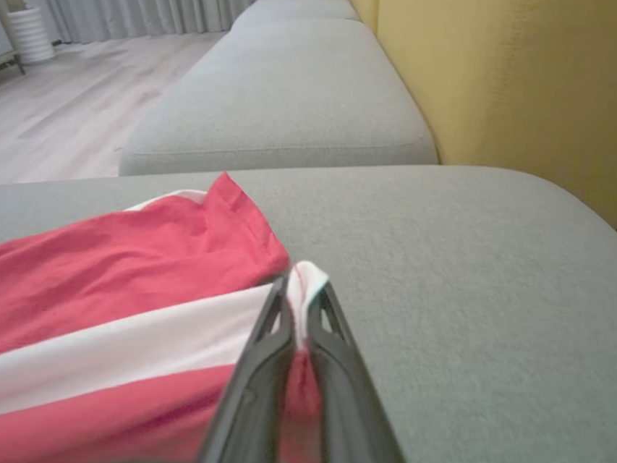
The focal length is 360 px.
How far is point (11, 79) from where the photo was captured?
240.1cm

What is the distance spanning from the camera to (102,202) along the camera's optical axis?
383 mm

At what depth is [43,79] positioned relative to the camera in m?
2.330

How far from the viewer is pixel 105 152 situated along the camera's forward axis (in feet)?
4.593

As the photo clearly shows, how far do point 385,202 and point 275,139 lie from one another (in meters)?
0.287

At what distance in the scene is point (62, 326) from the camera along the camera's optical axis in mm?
223

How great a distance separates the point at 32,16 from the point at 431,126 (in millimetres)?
3223

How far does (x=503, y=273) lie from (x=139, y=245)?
0.987 feet

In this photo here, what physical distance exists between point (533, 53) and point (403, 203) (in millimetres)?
279

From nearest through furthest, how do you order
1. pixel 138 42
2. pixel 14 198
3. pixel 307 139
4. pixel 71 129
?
pixel 14 198 → pixel 307 139 → pixel 71 129 → pixel 138 42

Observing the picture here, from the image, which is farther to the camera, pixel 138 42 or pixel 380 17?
pixel 138 42

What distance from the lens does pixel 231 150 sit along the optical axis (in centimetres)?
59.2

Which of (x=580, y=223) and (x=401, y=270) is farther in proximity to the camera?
(x=580, y=223)

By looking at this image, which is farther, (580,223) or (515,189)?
(515,189)

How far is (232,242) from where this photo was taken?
0.970 ft

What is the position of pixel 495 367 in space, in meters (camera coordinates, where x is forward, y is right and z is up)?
(0.220, 0.117, -0.085)

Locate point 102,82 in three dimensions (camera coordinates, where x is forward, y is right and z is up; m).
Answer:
(2.181, -1.255, 0.905)

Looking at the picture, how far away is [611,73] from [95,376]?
625 millimetres

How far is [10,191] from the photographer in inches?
16.68

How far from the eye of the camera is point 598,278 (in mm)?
286

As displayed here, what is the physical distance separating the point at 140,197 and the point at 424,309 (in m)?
0.316

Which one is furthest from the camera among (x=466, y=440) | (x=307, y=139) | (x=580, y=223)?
(x=307, y=139)

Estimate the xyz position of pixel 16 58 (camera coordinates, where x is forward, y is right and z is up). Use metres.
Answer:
(2.433, -2.027, 1.207)
